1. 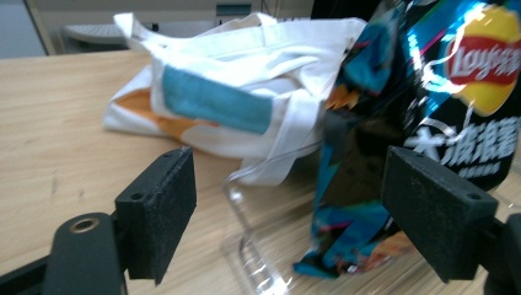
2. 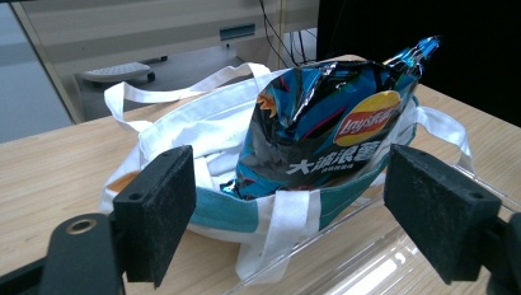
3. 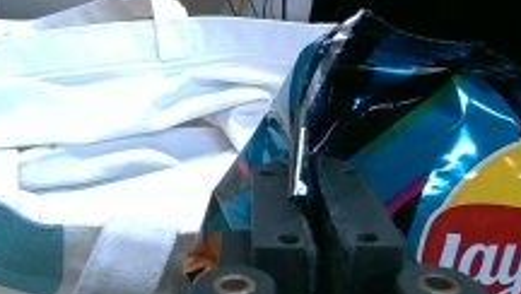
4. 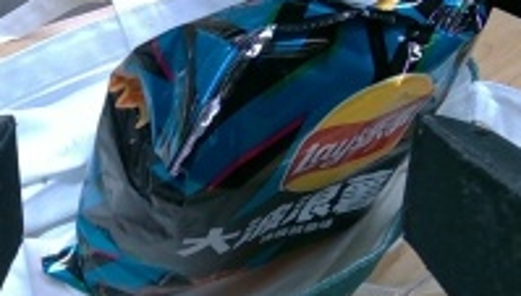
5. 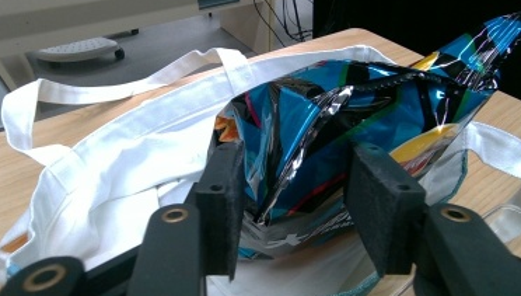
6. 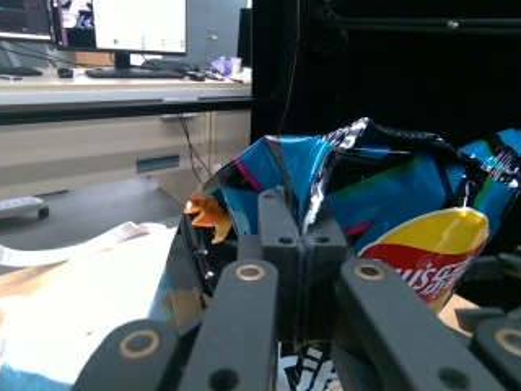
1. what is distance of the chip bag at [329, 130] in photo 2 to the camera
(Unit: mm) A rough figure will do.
197
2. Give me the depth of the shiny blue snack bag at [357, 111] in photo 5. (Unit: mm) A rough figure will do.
89
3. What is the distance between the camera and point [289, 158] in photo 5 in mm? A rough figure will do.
90
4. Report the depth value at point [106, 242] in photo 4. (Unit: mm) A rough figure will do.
248
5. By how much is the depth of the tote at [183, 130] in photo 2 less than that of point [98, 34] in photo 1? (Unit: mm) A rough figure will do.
1271
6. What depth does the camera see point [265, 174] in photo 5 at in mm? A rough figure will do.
96
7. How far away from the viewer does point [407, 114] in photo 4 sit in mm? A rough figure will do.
201
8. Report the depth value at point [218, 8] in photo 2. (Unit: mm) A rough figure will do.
1384
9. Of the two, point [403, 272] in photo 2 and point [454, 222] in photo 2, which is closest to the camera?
point [454, 222] in photo 2
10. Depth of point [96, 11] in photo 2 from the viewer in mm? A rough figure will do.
1161
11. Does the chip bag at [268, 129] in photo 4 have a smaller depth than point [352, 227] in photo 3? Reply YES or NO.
NO
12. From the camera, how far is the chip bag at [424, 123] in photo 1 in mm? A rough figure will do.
141
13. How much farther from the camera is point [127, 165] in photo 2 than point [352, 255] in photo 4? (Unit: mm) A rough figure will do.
46
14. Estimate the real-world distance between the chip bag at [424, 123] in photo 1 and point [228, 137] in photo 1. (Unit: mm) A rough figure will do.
157
